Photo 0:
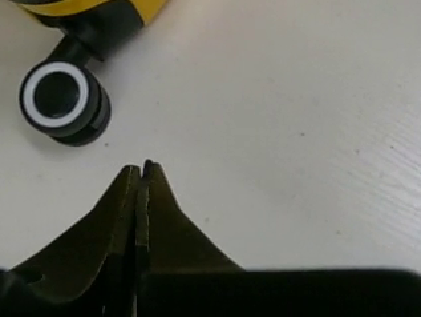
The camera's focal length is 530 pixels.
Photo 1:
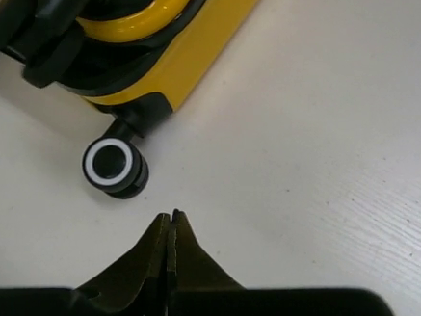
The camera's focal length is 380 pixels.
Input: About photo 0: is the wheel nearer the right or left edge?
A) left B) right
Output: A
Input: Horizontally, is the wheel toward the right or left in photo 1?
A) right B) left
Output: B
